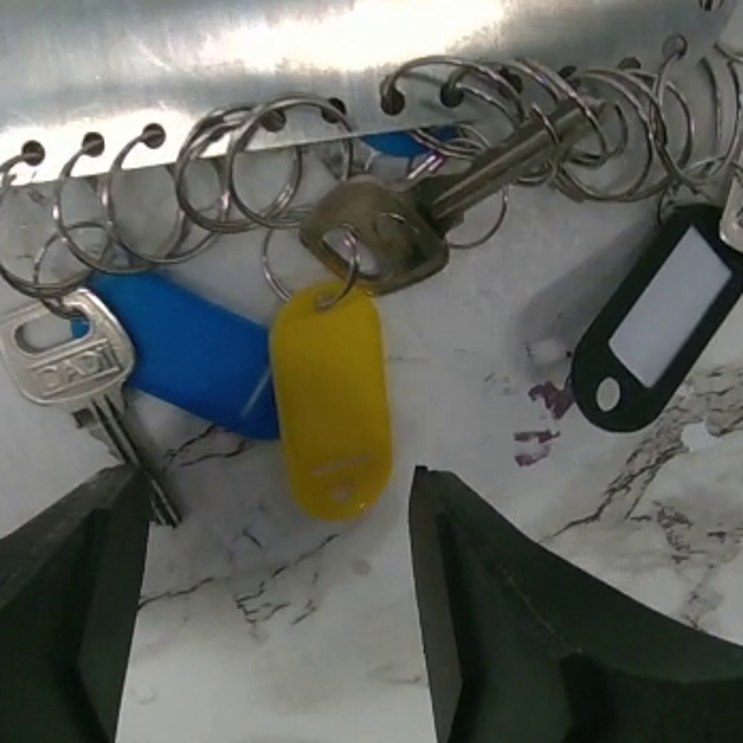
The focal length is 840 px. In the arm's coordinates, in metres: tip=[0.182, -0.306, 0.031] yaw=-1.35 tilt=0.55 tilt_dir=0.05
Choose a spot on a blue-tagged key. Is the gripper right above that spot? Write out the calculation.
Blue-tagged key: pixel (203, 352)
Spot straight below the gripper: (273, 455)
Gap right in the image ≈ -0.013 m
Gap up in the image ≈ 0.021 m
Image right, in the arm's axes = (cos(yaw), sin(yaw)) = (cos(-1.35), sin(-1.35)) = (0.219, -0.976)
Image up, in the arm's axes = (-sin(yaw), cos(yaw)) = (0.976, 0.219)
Move = gap right × image right + gap up × image up = -0.013 × (0.219, -0.976) + 0.021 × (0.976, 0.219) = (0.018, 0.017) m
Goal = tip + move = (0.182, -0.306) + (0.018, 0.017) = (0.200, -0.289) m
Length of the move = √(0.018² + 0.017²) = 0.025 m
Lined up (within 0.02 m)? 0.025 ≥ 0.02, so no
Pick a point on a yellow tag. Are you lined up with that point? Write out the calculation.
Yellow tag: pixel (324, 350)
Spot straight below the gripper: (273, 455)
Gap right in the image ≈ 0.010 m
Gap up in the image ≈ 0.021 m
Image right, in the arm's axes = (cos(yaw), sin(yaw)) = (cos(-1.35), sin(-1.35)) = (0.219, -0.976)
Image up, in the arm's axes = (-sin(yaw), cos(yaw)) = (0.976, 0.219)
Move = gap right × image right + gap up × image up = 0.010 × (0.219, -0.976) + 0.021 × (0.976, 0.219) = (0.023, -0.005) m
Goal = tip + move = (0.182, -0.306) + (0.023, -0.005) = (0.205, -0.311) m
Length of the move = √(0.023² + (-0.005)²) = 0.024 m
Lined up (within 0.02 m)? 0.024 ≥ 0.02, so no
